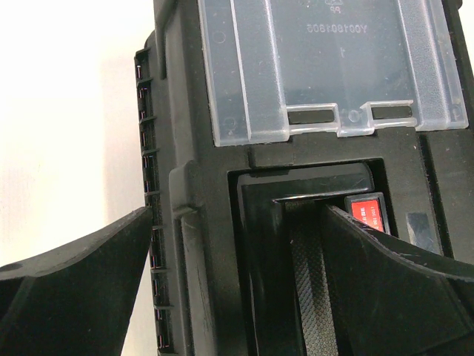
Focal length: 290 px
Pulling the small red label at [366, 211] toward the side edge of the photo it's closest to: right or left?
right

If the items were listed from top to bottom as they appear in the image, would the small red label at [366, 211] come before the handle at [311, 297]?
yes

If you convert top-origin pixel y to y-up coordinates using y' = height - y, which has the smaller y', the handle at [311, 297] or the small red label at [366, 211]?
the handle

